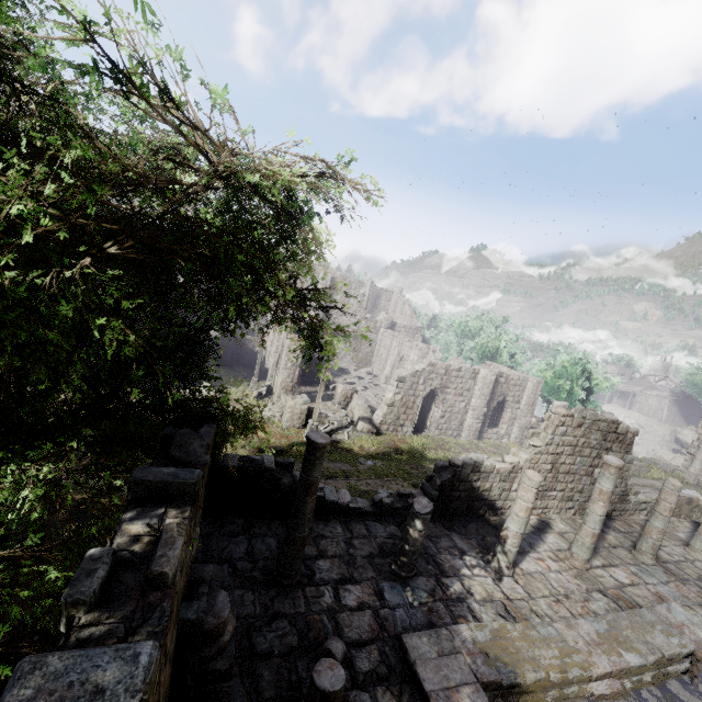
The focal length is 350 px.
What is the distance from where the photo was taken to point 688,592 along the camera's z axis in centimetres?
1213

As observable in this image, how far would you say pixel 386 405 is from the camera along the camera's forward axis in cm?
2523

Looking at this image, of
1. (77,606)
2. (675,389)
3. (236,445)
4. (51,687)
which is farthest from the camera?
(675,389)

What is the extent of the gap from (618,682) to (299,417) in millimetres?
17975

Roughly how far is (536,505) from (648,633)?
17.6 feet

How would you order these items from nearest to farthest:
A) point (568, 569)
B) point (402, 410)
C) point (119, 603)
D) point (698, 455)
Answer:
point (119, 603) < point (568, 569) < point (402, 410) < point (698, 455)

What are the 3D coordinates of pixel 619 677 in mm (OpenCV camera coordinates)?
(6506, 7917, 8516)

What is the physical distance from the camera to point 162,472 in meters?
4.58

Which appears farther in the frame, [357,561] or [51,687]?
[357,561]

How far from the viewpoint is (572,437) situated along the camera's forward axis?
14523 millimetres

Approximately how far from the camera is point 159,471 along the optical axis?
15.0 feet

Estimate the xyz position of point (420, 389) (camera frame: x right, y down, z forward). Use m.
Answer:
(5.14, 2.87, 25.91)

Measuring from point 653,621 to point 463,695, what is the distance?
713cm

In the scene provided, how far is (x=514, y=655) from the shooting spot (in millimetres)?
8016

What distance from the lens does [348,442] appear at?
74.6 ft

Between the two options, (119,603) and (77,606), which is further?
(119,603)

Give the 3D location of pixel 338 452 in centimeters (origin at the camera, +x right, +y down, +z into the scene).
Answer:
(-76, 612, 2119)

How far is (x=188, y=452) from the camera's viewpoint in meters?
5.34

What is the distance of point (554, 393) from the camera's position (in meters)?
34.0

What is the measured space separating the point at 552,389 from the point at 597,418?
2142cm

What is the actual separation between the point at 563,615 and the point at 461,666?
4533 mm

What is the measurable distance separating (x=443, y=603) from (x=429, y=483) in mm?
4406

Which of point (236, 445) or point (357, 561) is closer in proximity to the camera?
point (357, 561)
